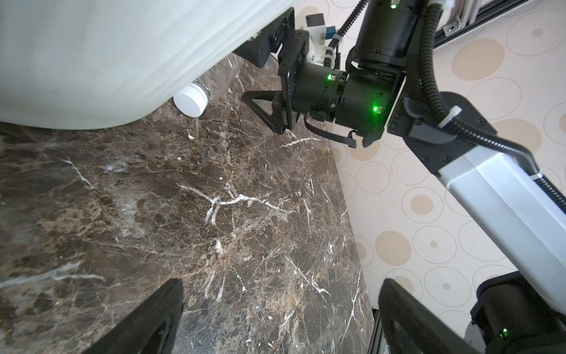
Is the white cap rightward of where the gripper currently is?
a. No
b. Yes
a.
In the eye-in-hand camera, how far vertically is the white cap from the gripper's approach line?
a. down 6.1 centimetres
b. up 6.1 centimetres
b.
camera to the white cap distance pls
a. 21.1 centimetres
b. 6.5 centimetres
c. 11.7 centimetres
a.
